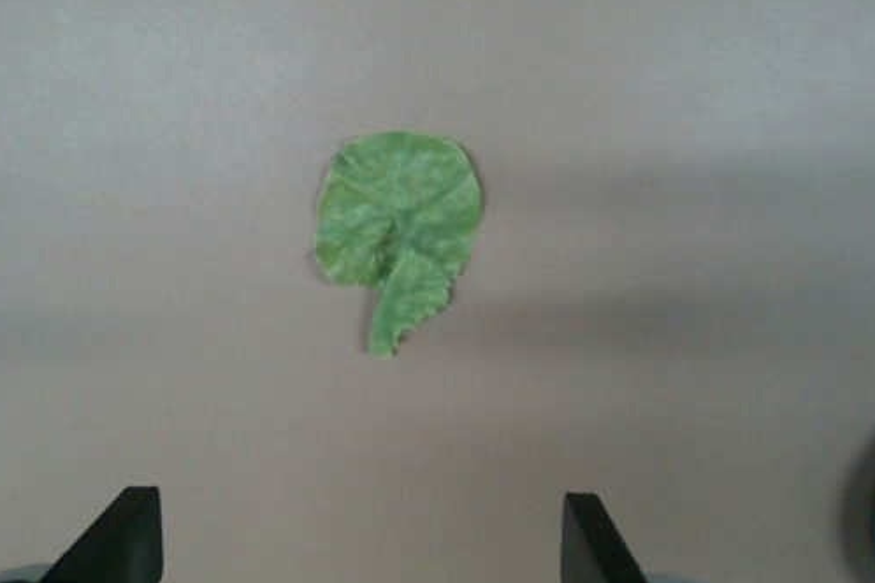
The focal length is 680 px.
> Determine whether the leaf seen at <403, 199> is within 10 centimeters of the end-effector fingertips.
no
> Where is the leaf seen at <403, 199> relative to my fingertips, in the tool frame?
0.8 centimeters right; 8.3 centimeters up; 28.4 centimeters forward
